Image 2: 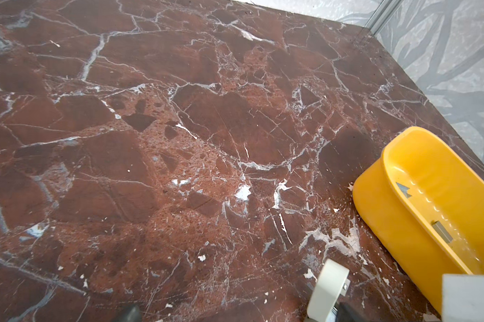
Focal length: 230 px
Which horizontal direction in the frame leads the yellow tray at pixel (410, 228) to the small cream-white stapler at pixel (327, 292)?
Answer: Left.
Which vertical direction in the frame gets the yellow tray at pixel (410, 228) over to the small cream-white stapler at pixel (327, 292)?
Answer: Down.
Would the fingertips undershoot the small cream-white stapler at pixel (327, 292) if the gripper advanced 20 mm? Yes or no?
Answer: Yes.
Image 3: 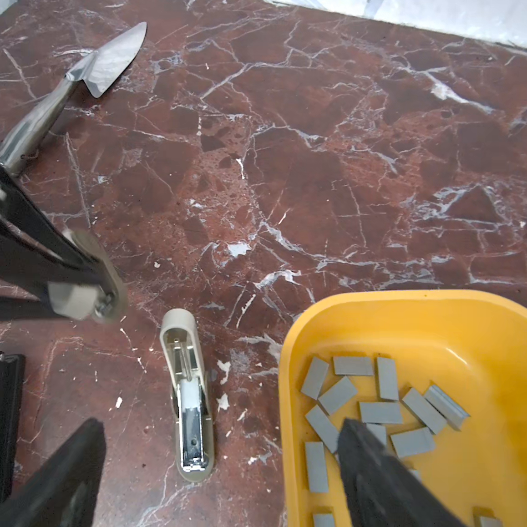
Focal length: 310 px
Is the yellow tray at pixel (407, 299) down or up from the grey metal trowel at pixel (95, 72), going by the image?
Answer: Down.
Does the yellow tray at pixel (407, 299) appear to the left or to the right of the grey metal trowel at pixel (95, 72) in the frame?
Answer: Right.
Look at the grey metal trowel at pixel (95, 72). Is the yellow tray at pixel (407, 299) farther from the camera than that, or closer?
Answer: Closer.
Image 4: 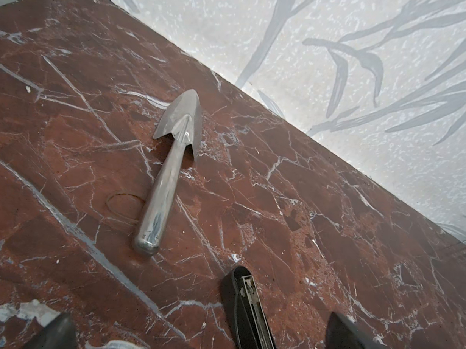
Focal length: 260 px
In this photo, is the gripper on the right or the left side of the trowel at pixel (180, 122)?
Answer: Right.
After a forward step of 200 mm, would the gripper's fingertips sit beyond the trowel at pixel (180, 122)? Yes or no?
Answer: No.
